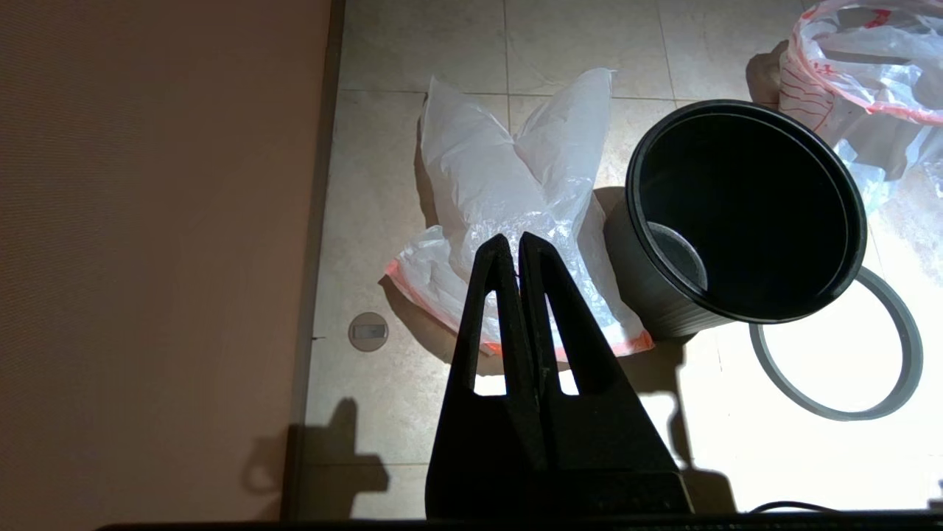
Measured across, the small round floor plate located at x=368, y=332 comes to 6.1 centimeters.
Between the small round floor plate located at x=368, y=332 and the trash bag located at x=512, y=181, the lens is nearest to the trash bag.
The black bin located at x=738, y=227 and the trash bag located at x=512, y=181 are 34.8 centimeters apart.
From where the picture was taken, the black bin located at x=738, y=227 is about 70.6 centimeters away.
